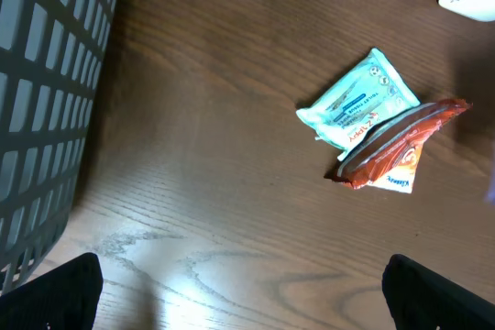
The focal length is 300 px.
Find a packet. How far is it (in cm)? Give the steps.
Pixel: (369, 96)
Endpoints: (320, 139), (398, 74)
Apparent span = sqrt((398 - 320)^2 + (139 - 74)^2) = 102 px
True span: about 12.4 cm
Depth = focal length * true span / apparent span = 300 * 12.4 / 102 = 36.5 cm
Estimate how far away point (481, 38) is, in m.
0.39
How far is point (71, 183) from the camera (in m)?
0.29
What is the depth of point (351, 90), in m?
0.34
